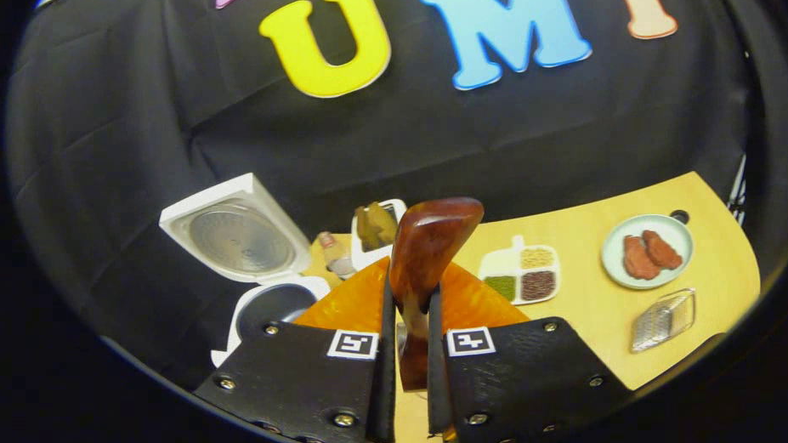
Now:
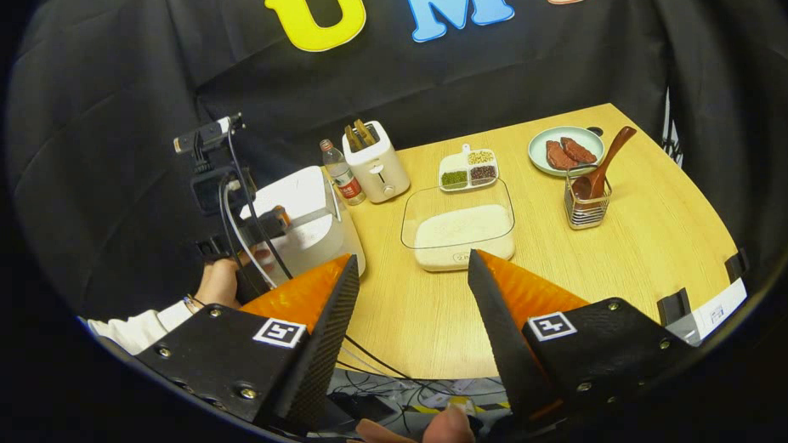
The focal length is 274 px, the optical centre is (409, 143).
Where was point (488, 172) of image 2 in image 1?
[546, 280]
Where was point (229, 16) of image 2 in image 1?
[222, 44]
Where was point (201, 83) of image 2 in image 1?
[196, 123]
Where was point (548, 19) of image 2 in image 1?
[632, 59]
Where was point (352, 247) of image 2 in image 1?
hidden
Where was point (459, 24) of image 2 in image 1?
[518, 65]
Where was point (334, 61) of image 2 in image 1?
[349, 111]
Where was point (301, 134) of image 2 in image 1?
[309, 200]
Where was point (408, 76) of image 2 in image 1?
[447, 135]
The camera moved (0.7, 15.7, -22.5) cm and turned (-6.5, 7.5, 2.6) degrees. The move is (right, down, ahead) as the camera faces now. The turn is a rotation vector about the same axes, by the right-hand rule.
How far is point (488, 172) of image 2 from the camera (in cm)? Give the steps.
Match in image 1: (546, 280)
Lens distortion: too large to triangulate
Estimated depth ~ 68.4 cm
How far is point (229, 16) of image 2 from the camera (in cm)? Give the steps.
Match in image 1: (222, 44)
Lens distortion: too large to triangulate
Estimated depth ~ 73.1 cm
